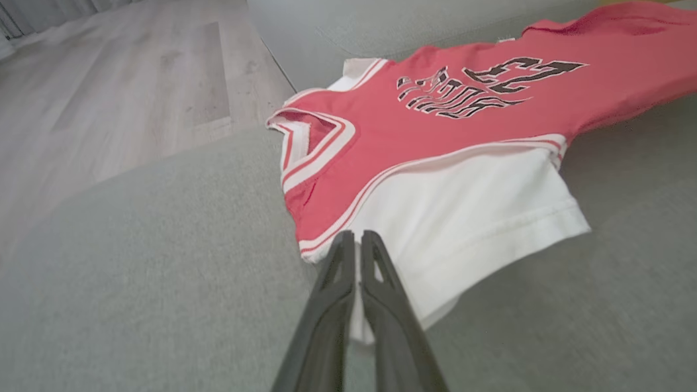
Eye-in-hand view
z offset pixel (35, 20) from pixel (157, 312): 97 inches
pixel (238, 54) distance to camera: 61 inches
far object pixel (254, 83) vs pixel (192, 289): Pixel (254, 83)
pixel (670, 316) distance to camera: 6 inches
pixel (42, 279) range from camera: 10 inches
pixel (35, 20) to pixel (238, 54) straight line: 99 inches
